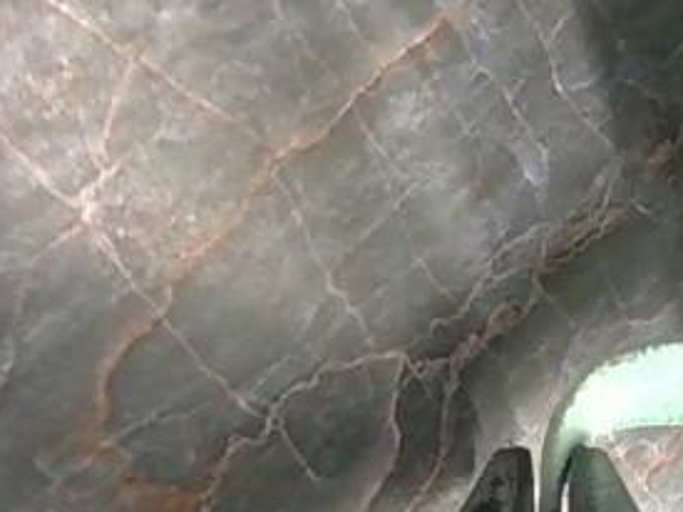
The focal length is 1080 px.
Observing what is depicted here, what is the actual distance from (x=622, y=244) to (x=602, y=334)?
0.014 m

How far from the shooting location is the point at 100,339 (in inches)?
4.63

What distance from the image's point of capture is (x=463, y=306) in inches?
5.59

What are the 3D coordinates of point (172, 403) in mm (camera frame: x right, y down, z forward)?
(-18, 16, 123)

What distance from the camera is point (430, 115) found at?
0.435ft

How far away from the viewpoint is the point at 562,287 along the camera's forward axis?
0.494 feet

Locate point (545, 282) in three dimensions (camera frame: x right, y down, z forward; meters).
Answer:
(0.029, 0.004, 0.149)

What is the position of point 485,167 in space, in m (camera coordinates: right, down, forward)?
(0.019, -0.011, 0.139)

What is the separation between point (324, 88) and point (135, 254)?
1.09 inches

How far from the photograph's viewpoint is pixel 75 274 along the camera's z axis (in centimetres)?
11.5

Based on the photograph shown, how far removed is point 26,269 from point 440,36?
54mm

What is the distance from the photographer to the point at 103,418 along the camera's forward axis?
0.393 feet

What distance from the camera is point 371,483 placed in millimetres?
140

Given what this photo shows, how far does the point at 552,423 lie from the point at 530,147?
0.037 m

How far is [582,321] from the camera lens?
0.506 feet

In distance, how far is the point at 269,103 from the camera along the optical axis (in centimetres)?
12.2
